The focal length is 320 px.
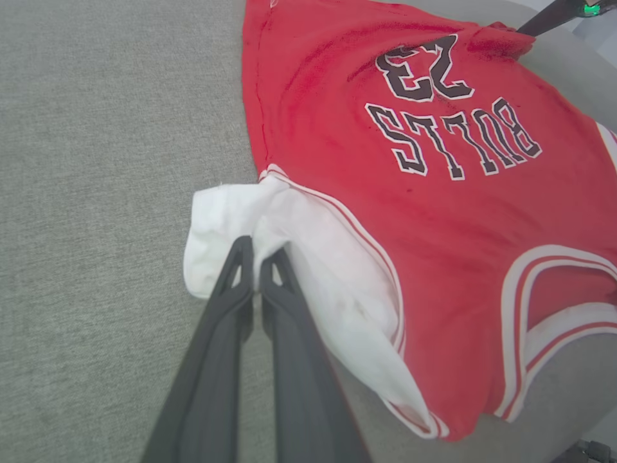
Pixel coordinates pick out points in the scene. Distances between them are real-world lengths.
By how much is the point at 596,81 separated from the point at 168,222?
54.7 centimetres

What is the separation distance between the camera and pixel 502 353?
18.5 centimetres

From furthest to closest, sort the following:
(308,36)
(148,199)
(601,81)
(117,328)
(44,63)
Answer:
(601,81) > (308,36) > (44,63) > (148,199) > (117,328)

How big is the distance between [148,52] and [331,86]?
0.482 feet

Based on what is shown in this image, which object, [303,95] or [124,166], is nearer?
[124,166]

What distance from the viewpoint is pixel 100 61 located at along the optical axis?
0.692 ft

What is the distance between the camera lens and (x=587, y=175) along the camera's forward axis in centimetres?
28.6

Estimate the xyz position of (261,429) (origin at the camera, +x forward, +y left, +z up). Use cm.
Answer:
(14.7, 2.2, -9.3)

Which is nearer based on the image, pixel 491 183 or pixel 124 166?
pixel 124 166

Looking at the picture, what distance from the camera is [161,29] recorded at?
0.248m

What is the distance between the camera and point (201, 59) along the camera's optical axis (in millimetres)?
238

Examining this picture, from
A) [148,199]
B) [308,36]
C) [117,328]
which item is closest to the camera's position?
[117,328]

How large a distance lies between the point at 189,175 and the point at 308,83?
0.125 meters

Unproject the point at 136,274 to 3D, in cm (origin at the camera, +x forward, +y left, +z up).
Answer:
(15.3, 8.8, -2.2)

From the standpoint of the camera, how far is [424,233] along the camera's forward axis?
210mm

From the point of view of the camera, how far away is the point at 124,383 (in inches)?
5.29

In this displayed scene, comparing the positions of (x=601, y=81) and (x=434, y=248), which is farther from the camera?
(x=601, y=81)

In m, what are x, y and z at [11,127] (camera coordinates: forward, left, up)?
(0.167, 0.182, 0.064)

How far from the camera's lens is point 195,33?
255mm

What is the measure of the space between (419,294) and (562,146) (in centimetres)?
22.9

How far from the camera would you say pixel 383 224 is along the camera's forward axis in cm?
20.5

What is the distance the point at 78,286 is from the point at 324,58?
0.797 ft

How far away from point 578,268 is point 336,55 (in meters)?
0.244
